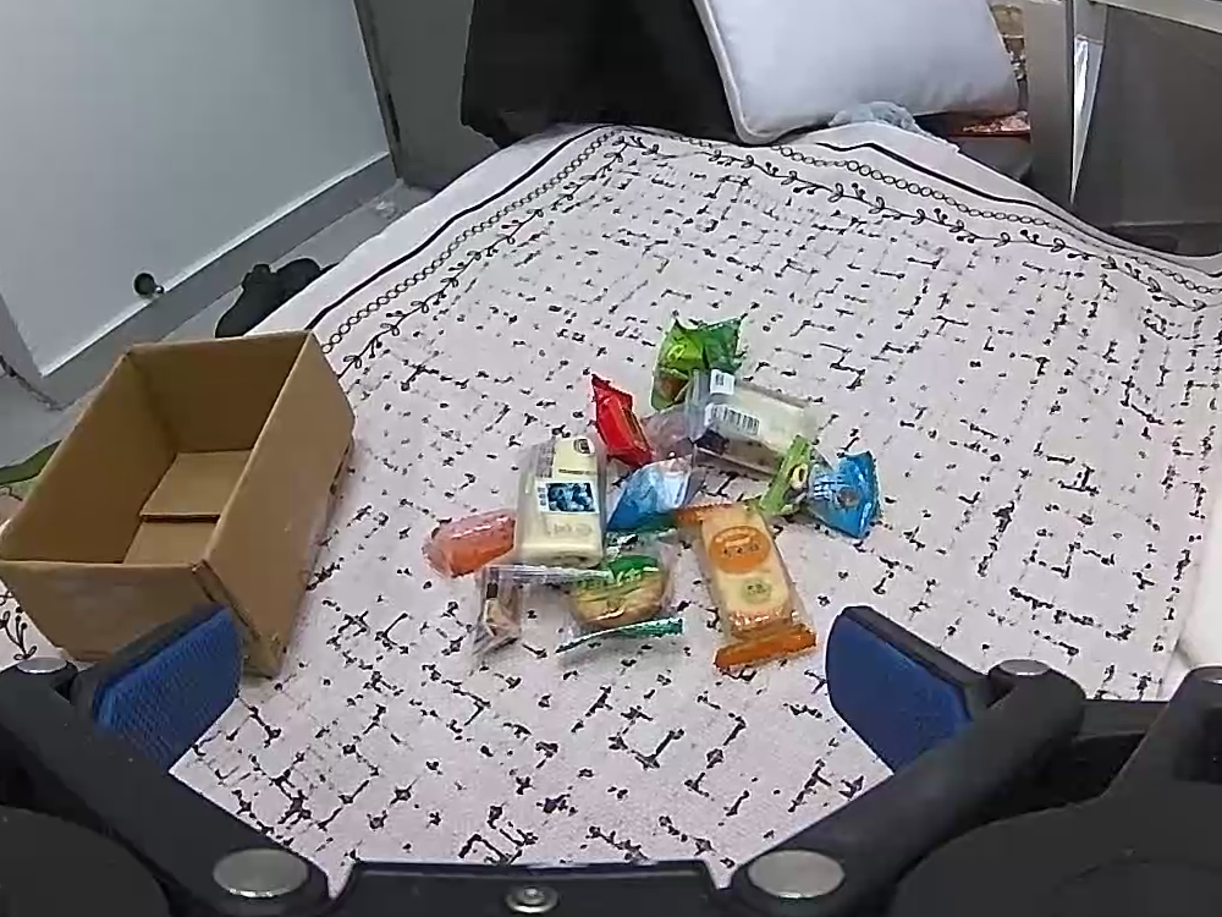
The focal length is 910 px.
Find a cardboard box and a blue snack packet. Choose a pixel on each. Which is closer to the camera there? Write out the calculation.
Cardboard box: at (188, 487), depth: about 60.7 cm
Blue snack packet: at (841, 498), depth: about 46.1 cm
Comparison: 46.1 < 60.7
Answer: blue snack packet
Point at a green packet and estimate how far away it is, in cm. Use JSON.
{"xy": [691, 349], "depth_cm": 55.5}
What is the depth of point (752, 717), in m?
0.394
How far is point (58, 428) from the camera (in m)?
1.480
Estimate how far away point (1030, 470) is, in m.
0.468
